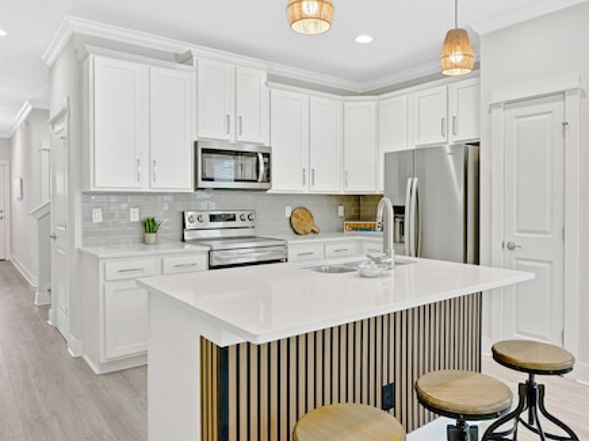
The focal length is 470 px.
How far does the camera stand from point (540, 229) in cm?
341

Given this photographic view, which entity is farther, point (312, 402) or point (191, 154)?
point (191, 154)

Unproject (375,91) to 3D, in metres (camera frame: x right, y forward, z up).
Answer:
(1.01, 5.71, 1.60)

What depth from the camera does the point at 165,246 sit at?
3.96 metres

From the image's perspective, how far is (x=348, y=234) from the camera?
17.3ft

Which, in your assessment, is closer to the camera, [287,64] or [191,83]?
[191,83]

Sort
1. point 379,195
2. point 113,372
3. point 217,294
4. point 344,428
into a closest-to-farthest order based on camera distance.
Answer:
point 344,428 < point 217,294 < point 113,372 < point 379,195

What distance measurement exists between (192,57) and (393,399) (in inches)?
130

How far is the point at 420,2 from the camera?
3.34 meters

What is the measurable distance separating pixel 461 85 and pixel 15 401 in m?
4.22

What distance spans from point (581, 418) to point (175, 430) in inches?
91.3

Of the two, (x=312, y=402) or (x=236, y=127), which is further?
(x=236, y=127)

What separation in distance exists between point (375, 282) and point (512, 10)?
2568mm

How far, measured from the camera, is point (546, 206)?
3367 mm

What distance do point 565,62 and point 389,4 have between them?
4.38 ft

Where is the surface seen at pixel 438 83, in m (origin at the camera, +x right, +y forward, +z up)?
(1.39, 4.41, 1.33)

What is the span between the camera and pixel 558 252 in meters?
3.30

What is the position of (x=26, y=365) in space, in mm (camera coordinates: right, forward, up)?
(-2073, 3785, -1128)

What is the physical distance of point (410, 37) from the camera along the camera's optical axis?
4.07m

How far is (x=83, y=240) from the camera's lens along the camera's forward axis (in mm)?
4017

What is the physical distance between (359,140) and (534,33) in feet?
7.26

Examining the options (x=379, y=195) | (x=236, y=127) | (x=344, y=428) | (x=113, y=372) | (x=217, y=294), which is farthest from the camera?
(x=379, y=195)

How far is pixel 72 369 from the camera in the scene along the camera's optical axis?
3688mm
